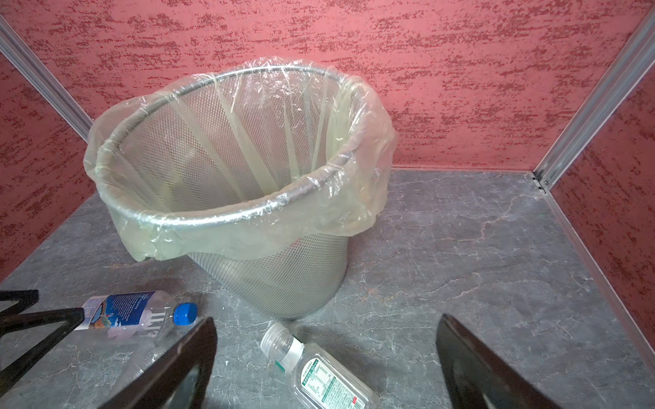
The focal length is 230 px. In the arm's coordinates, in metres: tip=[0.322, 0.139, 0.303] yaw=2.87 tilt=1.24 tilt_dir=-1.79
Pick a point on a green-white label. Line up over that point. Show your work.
Green-white label: at (328, 385)
Where the gripper would land: (348, 396)
Gap right in the picture ≈ -0.022 m
Gap up in the picture ≈ 0.009 m
Picture right, in the arm's axes = (cos(yaw), sin(yaw)) = (cos(2.87), sin(2.87)) = (-0.963, 0.268)
Picture up, in the arm's axes = (-sin(yaw), cos(yaw)) = (-0.268, -0.963)
Move = gap right × picture right + gap up × picture up = -0.022 × (-0.963, 0.268) + 0.009 × (-0.268, -0.963) = (0.019, -0.015) m
Target = tip + move = (0.322, 0.139) + (0.019, -0.015) = (0.341, 0.124) m
Length of the move = √(0.019² + (-0.015)²) = 0.024 m
Lined up already (within 0.02 m)? 0.024 ≥ 0.02, so no
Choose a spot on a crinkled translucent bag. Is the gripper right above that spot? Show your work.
Crinkled translucent bag: at (237, 166)
Where the gripper would land: (348, 396)
Gap right in the picture ≈ -0.158 m
Gap up in the picture ≈ 0.276 m
Picture right, in the arm's axes = (cos(yaw), sin(yaw)) = (cos(2.87), sin(2.87)) = (-0.963, 0.268)
Picture up, in the arm's axes = (-sin(yaw), cos(yaw)) = (-0.268, -0.963)
Move = gap right × picture right + gap up × picture up = -0.158 × (-0.963, 0.268) + 0.276 × (-0.268, -0.963) = (0.078, -0.308) m
Target = tip + move = (0.322, 0.139) + (0.078, -0.308) = (0.400, -0.169) m
Length of the move = √(0.078² + (-0.308)²) = 0.318 m
Lined up (within 0.02 m)? 0.318 ≥ 0.02, so no
